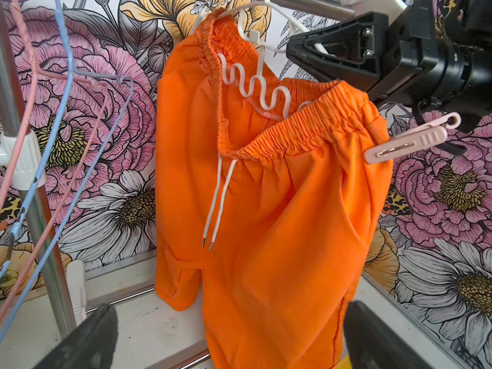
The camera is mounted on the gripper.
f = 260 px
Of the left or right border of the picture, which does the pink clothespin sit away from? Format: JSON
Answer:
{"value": "left"}
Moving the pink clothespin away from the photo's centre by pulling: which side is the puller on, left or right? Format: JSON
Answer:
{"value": "right"}
